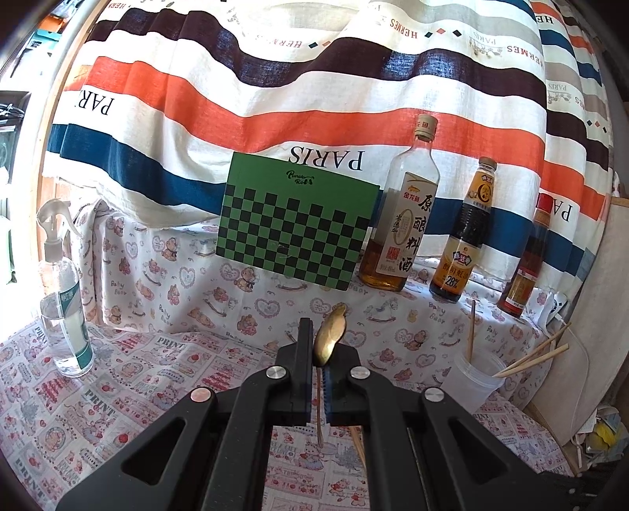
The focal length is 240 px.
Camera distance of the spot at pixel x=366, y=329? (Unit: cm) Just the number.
33.4
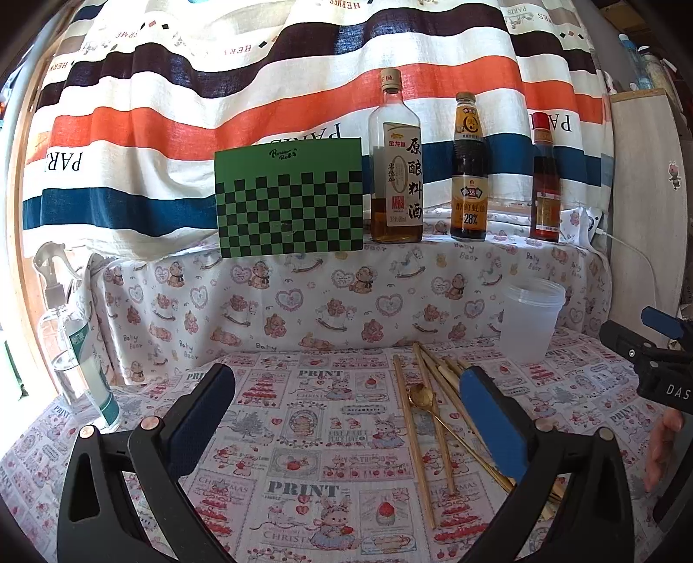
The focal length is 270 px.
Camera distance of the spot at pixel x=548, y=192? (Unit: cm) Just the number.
35.5
